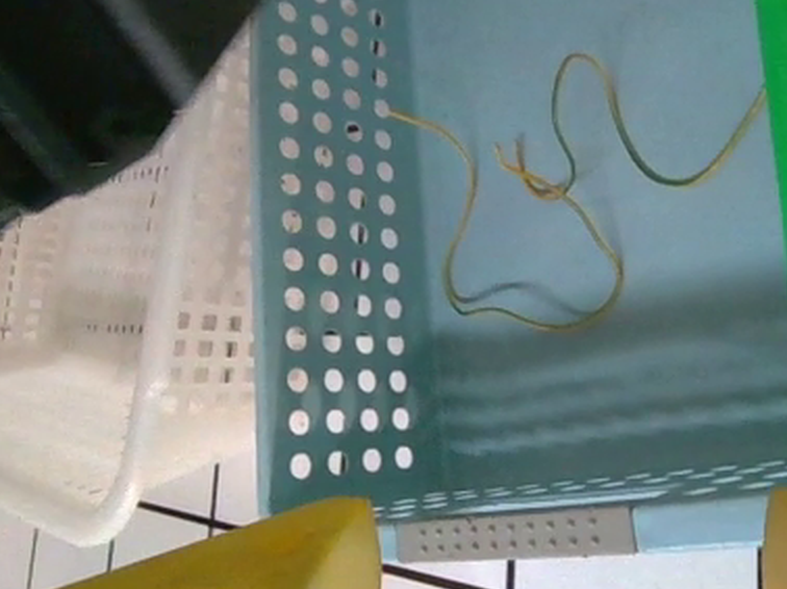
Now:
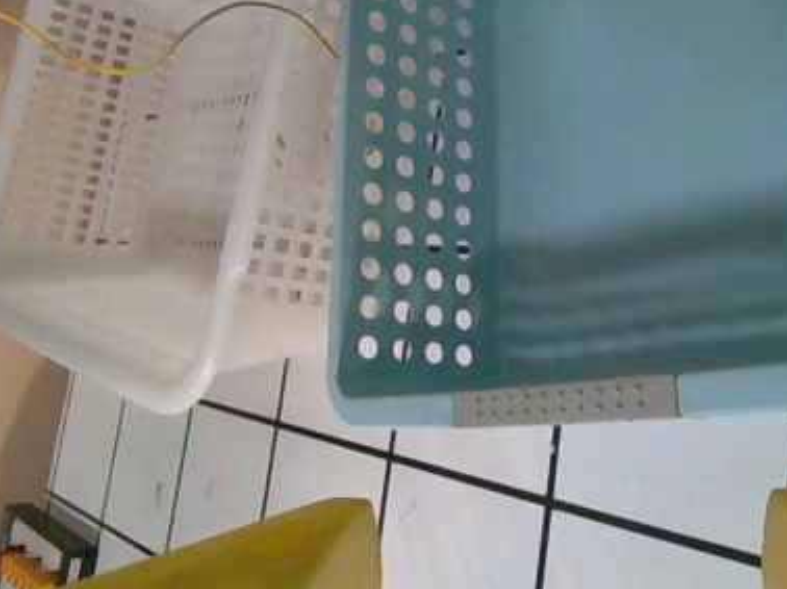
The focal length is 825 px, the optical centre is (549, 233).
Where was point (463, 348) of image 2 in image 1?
[402, 450]
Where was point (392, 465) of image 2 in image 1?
hidden
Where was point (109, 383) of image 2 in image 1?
[18, 510]
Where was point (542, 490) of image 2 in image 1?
[501, 588]
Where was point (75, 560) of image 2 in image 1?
out of view
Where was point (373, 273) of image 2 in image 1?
[301, 385]
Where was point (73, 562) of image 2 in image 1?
out of view
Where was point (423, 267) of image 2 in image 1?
[355, 369]
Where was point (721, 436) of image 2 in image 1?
hidden
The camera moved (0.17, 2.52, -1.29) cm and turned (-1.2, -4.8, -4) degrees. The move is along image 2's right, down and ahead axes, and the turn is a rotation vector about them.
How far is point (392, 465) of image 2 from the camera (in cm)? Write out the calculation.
In image 1: hidden, so can't triangulate
Estimated depth ≈ 38.9 cm
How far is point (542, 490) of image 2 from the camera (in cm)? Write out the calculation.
In image 1: (501, 588)
Lens distortion: small
Corrected for the turn = (501, 588) rotated by (1.2, 4.8, 4) degrees = (546, 565)
Parallax in y = 565 − 490 = 75 px
Pixels from centre = 565 − 233 = 332 px
Depth = (focal length × move down − pixels from centre × move ahead) ÷ parallax = (825 × 2.52 − 332 × (-1.29)) ÷ 75 = (2079 − (-428.28)) ÷ 75 = 2507.28 ÷ 75 = 33.4 cm
